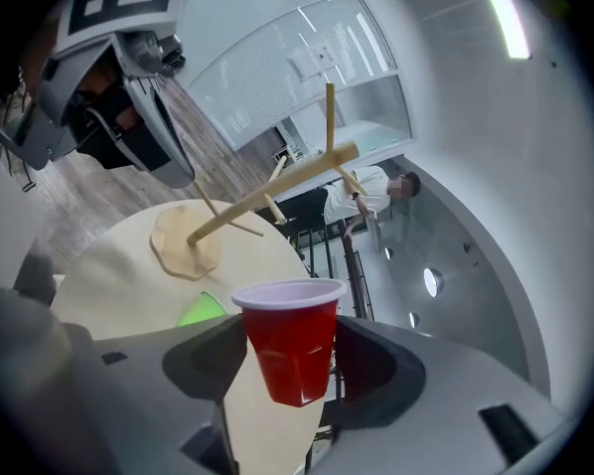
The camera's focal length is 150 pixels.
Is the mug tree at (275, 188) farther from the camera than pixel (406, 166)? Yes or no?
No
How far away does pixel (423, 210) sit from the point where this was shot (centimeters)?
334.3 centimeters
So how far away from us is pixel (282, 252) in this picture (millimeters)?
634 millimeters
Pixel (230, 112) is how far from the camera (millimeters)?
1463 millimeters
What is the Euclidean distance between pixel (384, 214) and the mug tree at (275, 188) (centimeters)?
534.6 centimeters
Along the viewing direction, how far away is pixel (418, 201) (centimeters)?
348.4 centimeters
